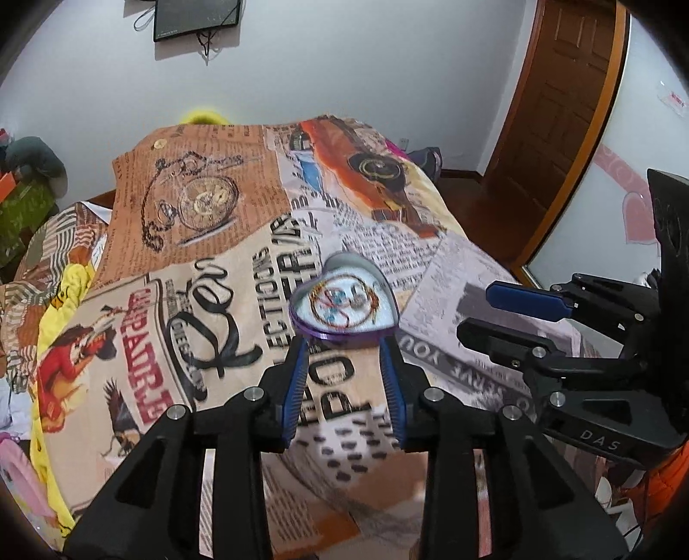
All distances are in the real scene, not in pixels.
Euclidean distance the spot at pixel (366, 54) to the spot at pixel (308, 200) = 121 centimetres
the spot at pixel (167, 82) ↔ the spot at pixel (472, 75) distance = 184 centimetres
deeper of the spot at pixel (308, 200) and the spot at pixel (366, 54) = the spot at pixel (366, 54)
measured depth of the spot at pixel (472, 75) = 126 centimetres
farther from viewpoint the spot at pixel (167, 82) vs the spot at pixel (386, 84) = the spot at pixel (386, 84)
camera proximity the spot at pixel (429, 94) vs the spot at pixel (380, 457) = the spot at pixel (380, 457)
